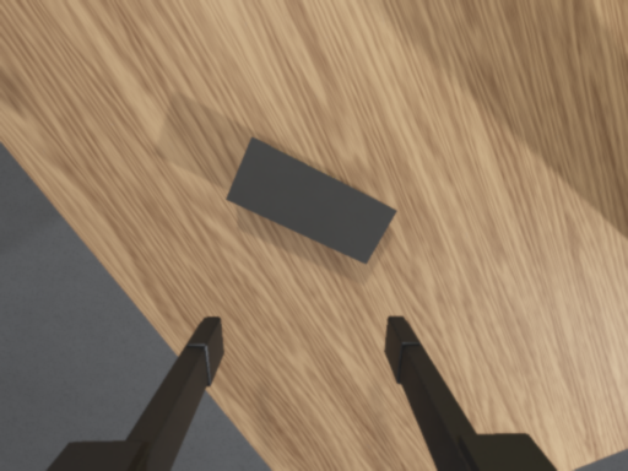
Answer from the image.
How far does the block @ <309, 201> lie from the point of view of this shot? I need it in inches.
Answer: 7.8
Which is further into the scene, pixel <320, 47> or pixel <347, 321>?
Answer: pixel <347, 321>
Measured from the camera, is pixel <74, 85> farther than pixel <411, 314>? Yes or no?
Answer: no
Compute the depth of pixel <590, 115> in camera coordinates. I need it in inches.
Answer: 8.5
